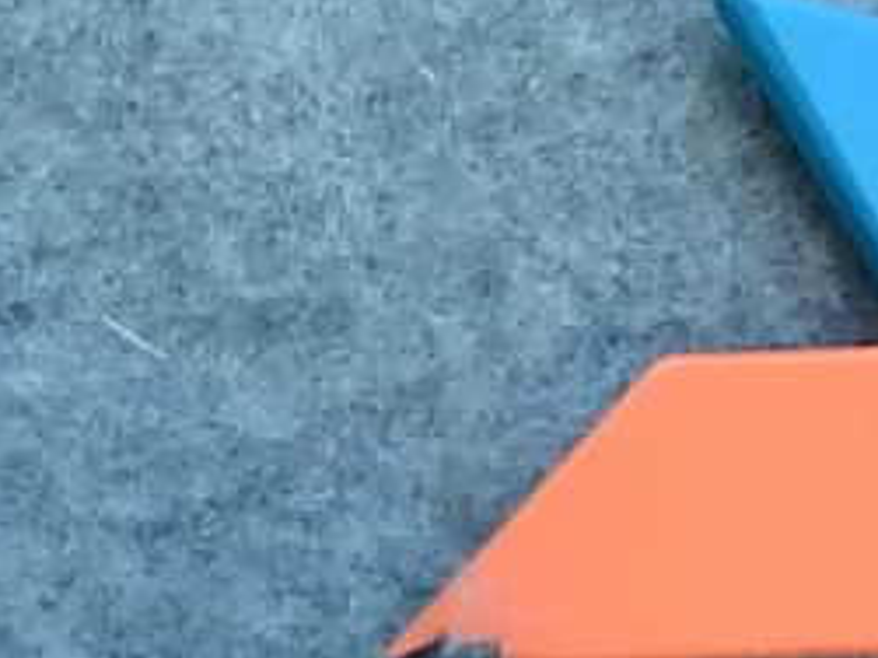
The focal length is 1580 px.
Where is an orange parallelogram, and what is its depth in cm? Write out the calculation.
Pixel: (771, 505)
Opposite edges: (805, 350), (817, 657)
Span in the image = √((817 - 805)² + (657 - 350)²) = 307 px
Actual span ≈ 2.5 cm
Depth = focal length × actual span / span in the image = 1580 × 2.5 / 307 = 12.9 cm
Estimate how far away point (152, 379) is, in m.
0.137
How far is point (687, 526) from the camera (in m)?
0.127
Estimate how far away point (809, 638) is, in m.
0.126
